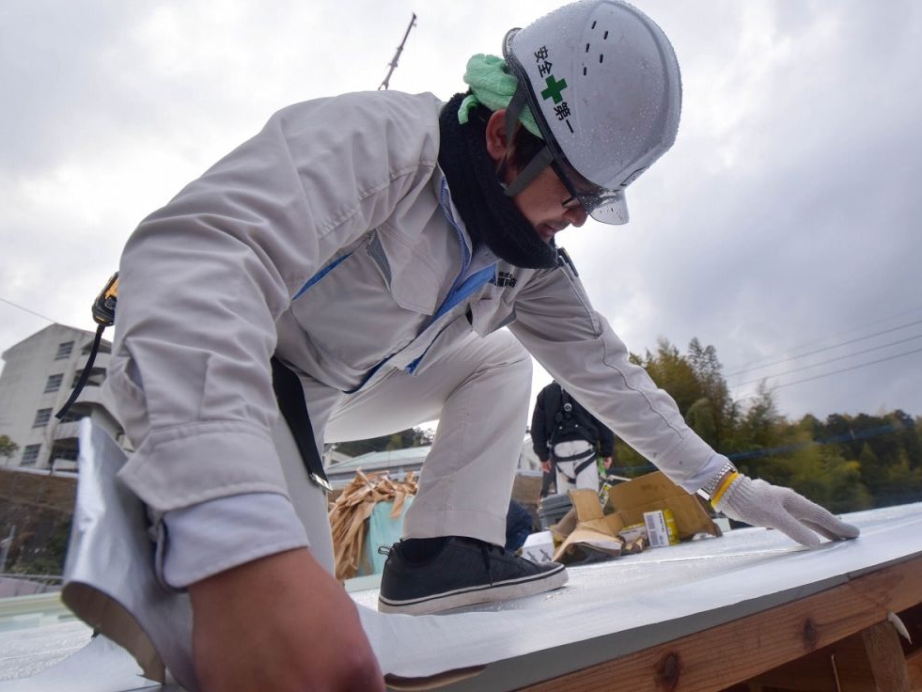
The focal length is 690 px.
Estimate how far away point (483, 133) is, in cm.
89.7
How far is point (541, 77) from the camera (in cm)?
89.9
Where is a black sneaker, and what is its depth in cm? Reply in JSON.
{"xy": [462, 577], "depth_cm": 95.0}
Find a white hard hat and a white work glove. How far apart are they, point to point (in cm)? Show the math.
White hard hat: at (596, 99), depth: about 88.4 cm
White work glove: at (781, 511), depth: about 110.8 cm
Difference in the image plane: about 67.9 cm
Depth difference = 110.8 - 88.4 = 22.4 cm
Total distance = sqrt(difference in the image plane^2 + depth difference^2) = sqrt(67.9^2 + 22.4^2) = 71.5 cm
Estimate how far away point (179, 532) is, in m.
0.452
